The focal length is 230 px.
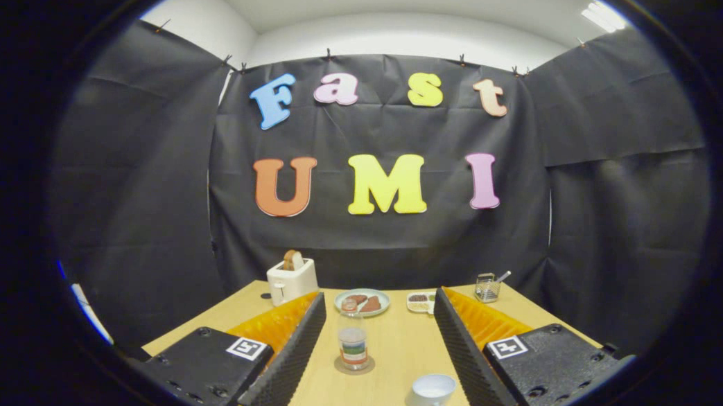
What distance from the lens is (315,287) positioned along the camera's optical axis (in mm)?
815

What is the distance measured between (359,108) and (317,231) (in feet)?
2.309

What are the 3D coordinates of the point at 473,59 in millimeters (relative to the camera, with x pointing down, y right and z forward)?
(-1053, 676, 1029)

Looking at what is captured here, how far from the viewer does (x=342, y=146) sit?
102.4 centimetres

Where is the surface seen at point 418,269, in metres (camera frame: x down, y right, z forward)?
(0.345, 0.251, 0.956)

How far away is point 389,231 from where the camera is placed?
0.976 meters

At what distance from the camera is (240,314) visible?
2.072 feet

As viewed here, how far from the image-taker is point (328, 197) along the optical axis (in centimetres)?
100.6

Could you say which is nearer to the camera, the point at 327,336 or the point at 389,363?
the point at 389,363

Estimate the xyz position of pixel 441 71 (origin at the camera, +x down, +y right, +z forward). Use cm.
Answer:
(-86.2, 43.2, 102.8)

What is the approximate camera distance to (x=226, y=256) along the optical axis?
1.007 meters

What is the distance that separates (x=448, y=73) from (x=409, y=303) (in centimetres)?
134.5

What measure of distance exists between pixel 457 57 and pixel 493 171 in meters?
0.869

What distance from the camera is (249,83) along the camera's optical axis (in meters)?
1.083

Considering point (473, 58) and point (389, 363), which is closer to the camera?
point (389, 363)

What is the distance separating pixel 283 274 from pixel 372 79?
44.17 inches

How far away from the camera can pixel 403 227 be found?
3.196 ft

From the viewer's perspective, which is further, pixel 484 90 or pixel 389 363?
pixel 484 90

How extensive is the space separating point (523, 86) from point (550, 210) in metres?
0.900

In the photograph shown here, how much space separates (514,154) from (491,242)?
21.78 inches

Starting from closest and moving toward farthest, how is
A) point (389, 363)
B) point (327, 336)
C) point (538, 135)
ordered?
1. point (389, 363)
2. point (327, 336)
3. point (538, 135)

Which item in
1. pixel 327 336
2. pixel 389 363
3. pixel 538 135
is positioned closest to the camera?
pixel 389 363

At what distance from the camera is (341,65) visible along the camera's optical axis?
1061mm
